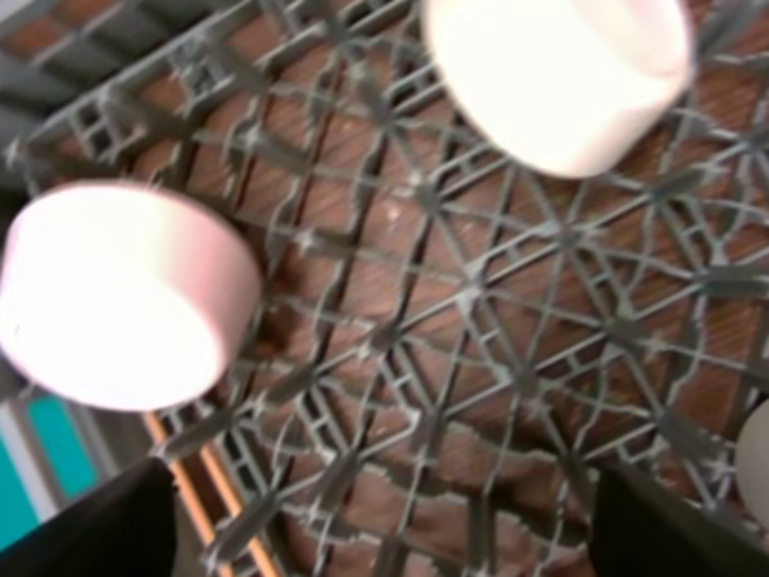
**Need to align with the white cup at [555, 22]: what's my horizontal and vertical correction? A rough figure will do.**
Correction is 6 centimetres to the right and 6 centimetres up.

**Which way, and how far, should the hand shift sideways to be centered on the grey lattice dish rack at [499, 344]? A rough figure will do.**
Approximately 6 centimetres to the right.

**Estimate the camera's range to the grey lattice dish rack. A rough figure will do.**
Looks like 33 centimetres.

